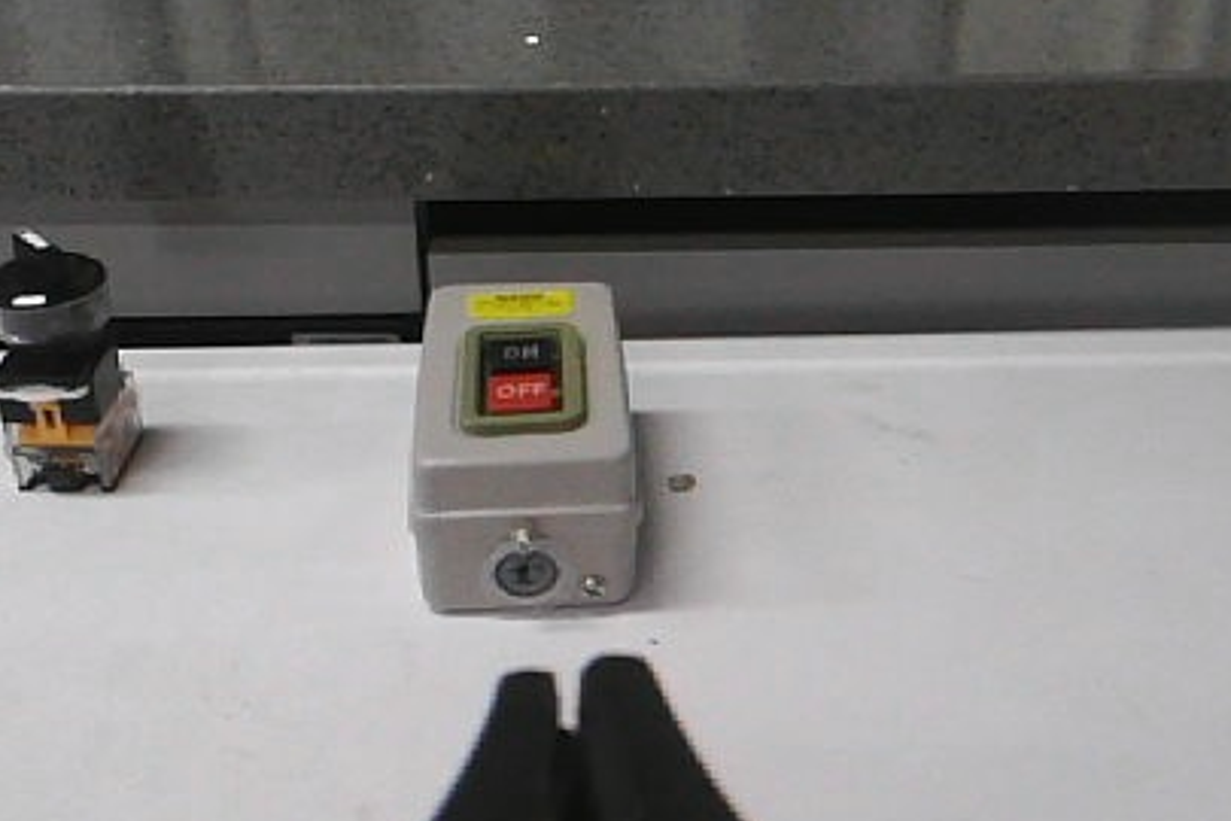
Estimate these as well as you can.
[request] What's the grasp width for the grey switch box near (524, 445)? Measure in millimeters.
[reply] 57 mm
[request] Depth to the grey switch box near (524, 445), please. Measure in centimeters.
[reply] 37.6 cm
